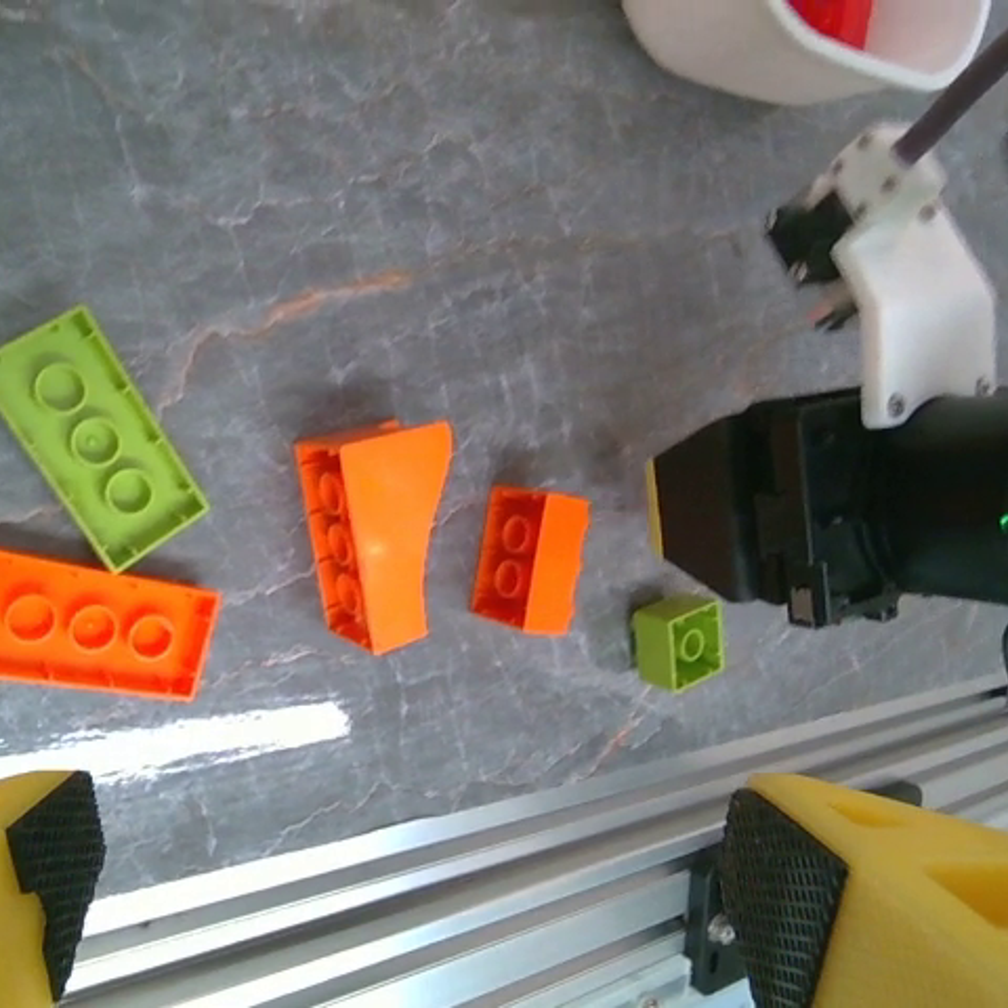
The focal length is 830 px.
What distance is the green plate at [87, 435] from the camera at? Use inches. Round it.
~9 inches

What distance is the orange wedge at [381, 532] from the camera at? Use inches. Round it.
~10 inches

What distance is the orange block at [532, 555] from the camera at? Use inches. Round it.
~11 inches

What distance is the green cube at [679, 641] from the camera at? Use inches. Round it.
~13 inches

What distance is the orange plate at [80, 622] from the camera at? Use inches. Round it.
~9 inches

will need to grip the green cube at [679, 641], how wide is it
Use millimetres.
~39 millimetres

